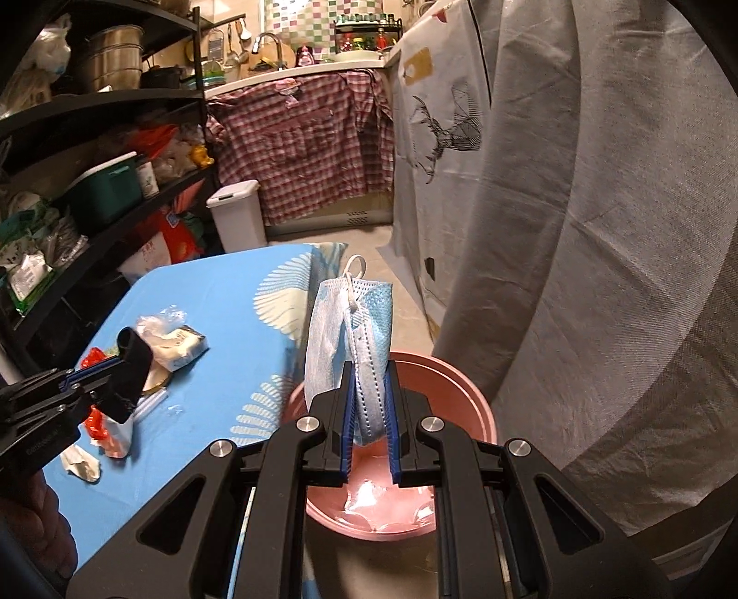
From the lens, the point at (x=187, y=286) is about 49.4 cm away.
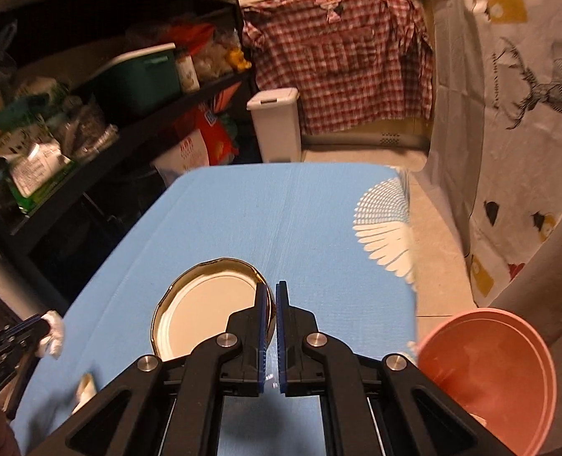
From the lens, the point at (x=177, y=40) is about 58.9 cm away.
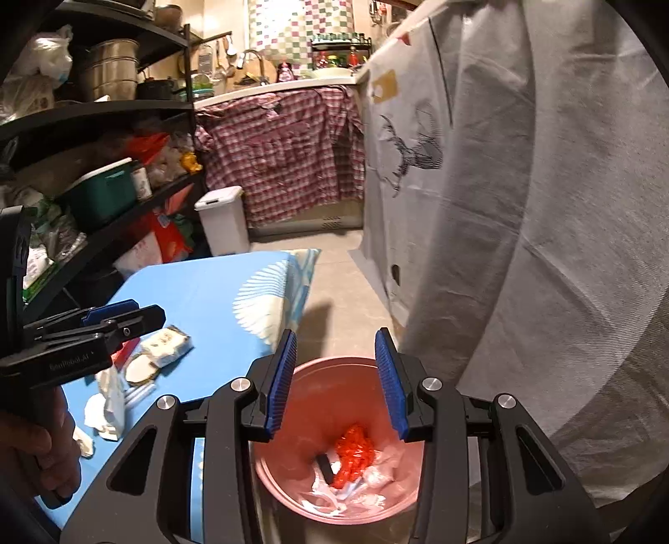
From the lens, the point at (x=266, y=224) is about 129.9 cm away.
